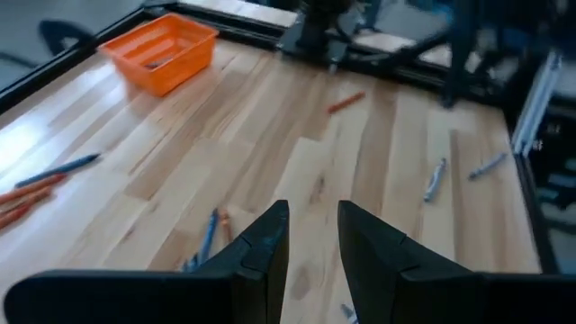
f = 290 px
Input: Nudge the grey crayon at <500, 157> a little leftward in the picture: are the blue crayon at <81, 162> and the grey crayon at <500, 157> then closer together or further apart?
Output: closer together
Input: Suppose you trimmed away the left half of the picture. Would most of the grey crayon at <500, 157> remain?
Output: yes
